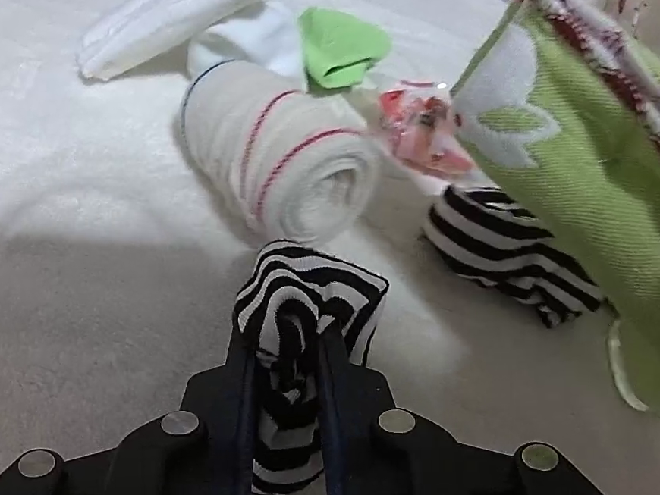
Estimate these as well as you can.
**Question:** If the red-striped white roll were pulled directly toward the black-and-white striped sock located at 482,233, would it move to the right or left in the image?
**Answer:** Right.

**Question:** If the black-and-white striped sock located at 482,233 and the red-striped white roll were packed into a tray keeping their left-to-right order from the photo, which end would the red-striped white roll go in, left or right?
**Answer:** Left.

